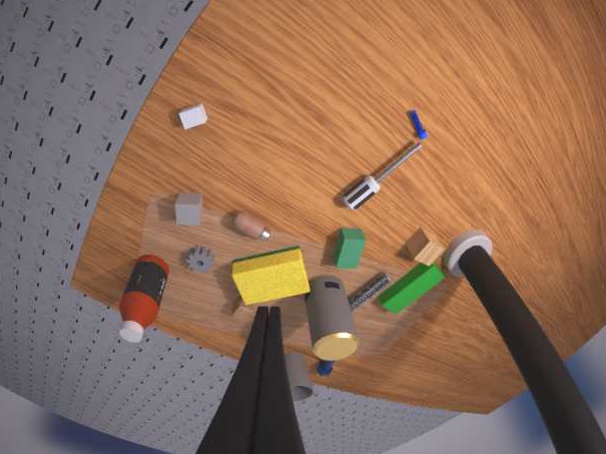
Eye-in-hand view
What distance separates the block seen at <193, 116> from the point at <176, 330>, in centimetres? 40.2
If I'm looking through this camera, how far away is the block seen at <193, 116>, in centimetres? 33.0
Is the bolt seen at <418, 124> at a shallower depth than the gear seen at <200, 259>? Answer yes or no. yes
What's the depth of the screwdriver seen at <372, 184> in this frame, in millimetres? 398
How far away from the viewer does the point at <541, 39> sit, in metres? 0.314
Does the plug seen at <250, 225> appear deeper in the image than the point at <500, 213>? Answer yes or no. no
